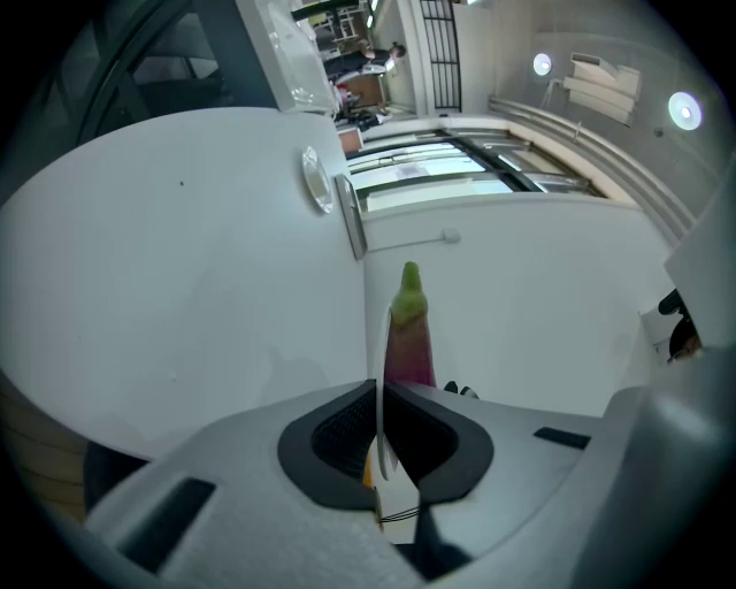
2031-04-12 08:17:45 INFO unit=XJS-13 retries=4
- Let me know the depth of the eggplant near <411, 339>. I need it in cm. Answer in JSON.
- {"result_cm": 10.8}
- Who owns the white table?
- Can't tell from the photo.
- Need depth of the surface at <451, 288> from the camera. I need it in cm. Answer in JSON.
- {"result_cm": 81.4}
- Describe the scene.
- A fisheye view looks past a grey gripper with black jaws in a bright indoor room. A large white surface is on the left, with a small pale dish near its edge. Windows, round ceiling lights and a person can be seen in the background.
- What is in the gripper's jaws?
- A thin, flat white object.
- Given the surface at <460, 278> and the surface at <289, 148>, return the one farther from the camera. Answer in JSON.
- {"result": "surface at <460, 278>"}
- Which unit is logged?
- XJS-13
